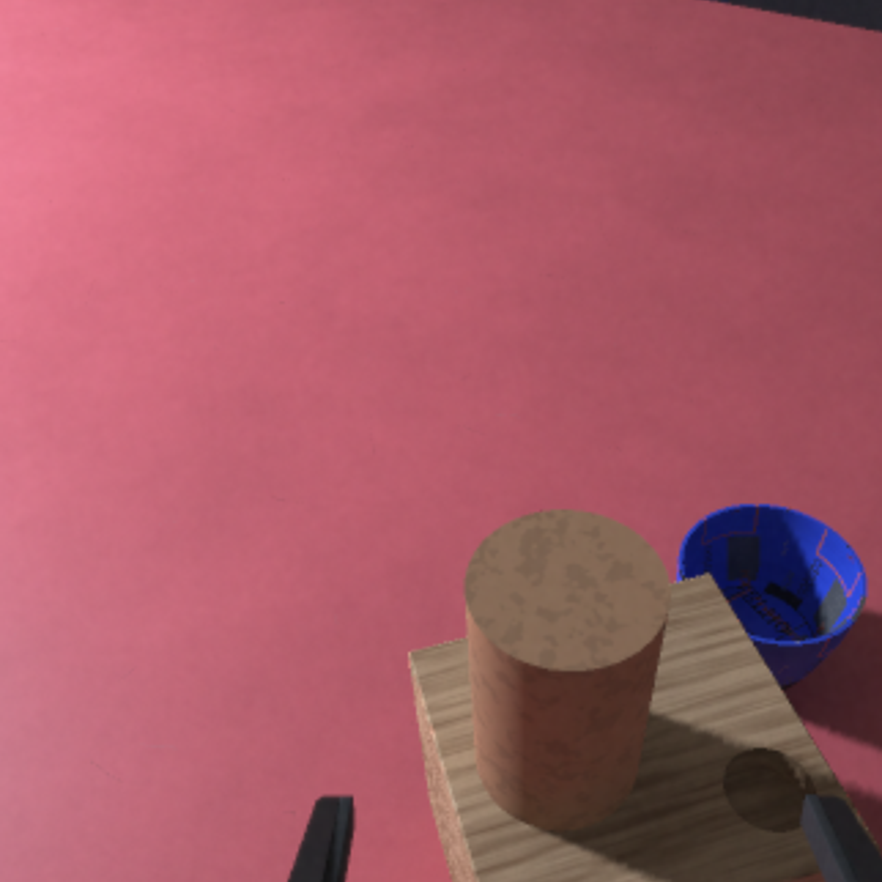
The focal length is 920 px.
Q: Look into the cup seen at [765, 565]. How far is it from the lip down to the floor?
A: 1.3 in
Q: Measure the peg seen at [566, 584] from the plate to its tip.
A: 2.1 in
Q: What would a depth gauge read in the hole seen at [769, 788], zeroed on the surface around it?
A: 0.3 in
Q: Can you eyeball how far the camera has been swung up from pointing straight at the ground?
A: 48 deg
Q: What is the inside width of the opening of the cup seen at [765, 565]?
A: 2.0 in
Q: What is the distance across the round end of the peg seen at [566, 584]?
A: 1.3 in
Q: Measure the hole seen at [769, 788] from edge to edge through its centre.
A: 0.7 in
